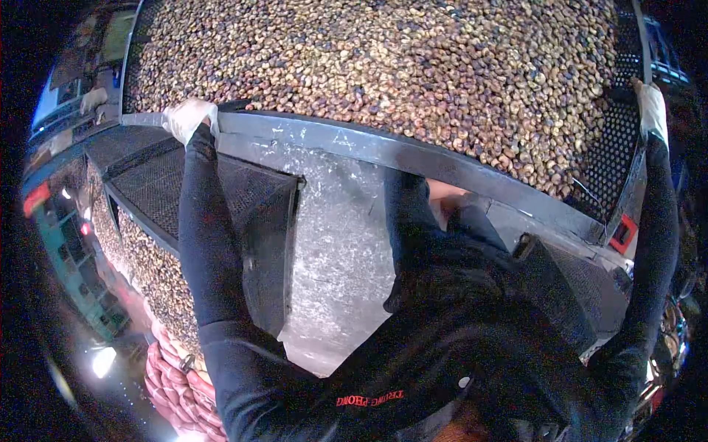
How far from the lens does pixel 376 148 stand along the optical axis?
0.299 meters

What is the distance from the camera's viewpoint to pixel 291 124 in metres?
0.307

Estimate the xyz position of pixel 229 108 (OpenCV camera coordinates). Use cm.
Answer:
(-45.0, -34.7, 57.2)

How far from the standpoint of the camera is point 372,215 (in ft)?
4.710

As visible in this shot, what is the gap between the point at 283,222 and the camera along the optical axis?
123.4cm

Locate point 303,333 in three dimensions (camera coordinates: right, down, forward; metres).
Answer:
(-0.758, 1.387, 2.302)

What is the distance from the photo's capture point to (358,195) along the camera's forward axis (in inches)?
54.37

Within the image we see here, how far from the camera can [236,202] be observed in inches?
35.21

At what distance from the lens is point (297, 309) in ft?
6.642

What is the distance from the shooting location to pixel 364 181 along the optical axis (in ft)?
4.315

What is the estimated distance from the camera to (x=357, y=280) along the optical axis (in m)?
1.718

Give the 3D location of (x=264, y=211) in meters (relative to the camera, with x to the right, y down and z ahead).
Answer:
(-0.508, -0.019, 1.028)
